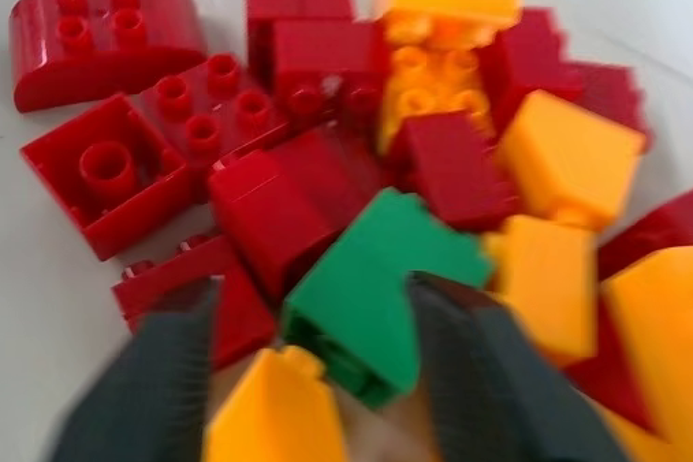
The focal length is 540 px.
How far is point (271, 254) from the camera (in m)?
0.121
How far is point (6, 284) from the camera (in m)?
0.138
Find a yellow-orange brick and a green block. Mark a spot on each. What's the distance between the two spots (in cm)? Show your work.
Yellow-orange brick: at (275, 451), depth ≈ 10.5 cm
Green block: at (375, 289), depth ≈ 11.7 cm
Offset across the image ≈ 3.7 cm
Depth offset = 11.7 − 10.5 = 1.2 cm
Straight-line distance = √(offset across the image² + depth offset²) = √(3.7² + 1.2²) = 3.9 cm
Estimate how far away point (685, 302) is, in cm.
10.4
